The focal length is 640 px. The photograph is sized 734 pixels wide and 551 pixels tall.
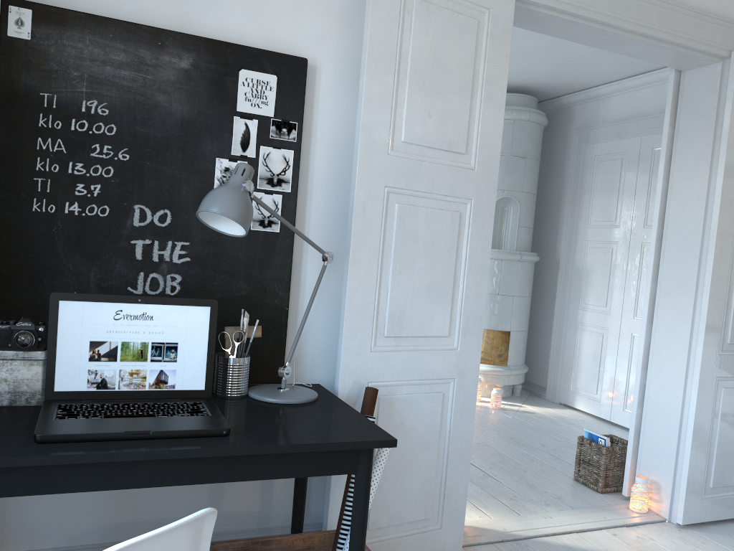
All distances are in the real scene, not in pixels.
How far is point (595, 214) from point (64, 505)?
185 inches

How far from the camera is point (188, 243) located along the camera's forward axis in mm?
2141

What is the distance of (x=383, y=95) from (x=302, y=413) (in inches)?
45.1

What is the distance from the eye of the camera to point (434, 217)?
2.42 m

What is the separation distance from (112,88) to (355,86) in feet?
2.81

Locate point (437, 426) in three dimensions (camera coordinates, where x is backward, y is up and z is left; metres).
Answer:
(-2.53, -0.55, -0.28)

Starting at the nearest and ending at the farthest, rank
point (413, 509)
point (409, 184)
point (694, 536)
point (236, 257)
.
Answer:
point (236, 257) → point (409, 184) → point (413, 509) → point (694, 536)

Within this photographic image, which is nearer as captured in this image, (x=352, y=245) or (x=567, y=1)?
(x=352, y=245)

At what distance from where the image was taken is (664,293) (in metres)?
3.35

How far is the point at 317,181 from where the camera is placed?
2.36 meters

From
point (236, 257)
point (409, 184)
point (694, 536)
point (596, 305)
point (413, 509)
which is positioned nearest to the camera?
point (236, 257)

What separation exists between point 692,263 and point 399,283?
1736 millimetres

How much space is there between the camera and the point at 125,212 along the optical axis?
6.74ft

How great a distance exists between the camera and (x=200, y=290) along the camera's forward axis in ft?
7.12

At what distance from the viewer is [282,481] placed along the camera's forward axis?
2.41 meters

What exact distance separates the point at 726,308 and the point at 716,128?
2.93 feet

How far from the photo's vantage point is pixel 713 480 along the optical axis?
323 centimetres

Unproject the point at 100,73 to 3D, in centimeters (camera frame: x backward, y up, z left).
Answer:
(-199, 67, 83)

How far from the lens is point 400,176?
7.62ft

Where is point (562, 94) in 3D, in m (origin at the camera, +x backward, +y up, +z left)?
(-5.83, 1.77, -1.79)

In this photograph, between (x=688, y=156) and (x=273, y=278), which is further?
(x=688, y=156)

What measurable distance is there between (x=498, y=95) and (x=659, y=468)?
213 centimetres

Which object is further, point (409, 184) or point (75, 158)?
point (409, 184)
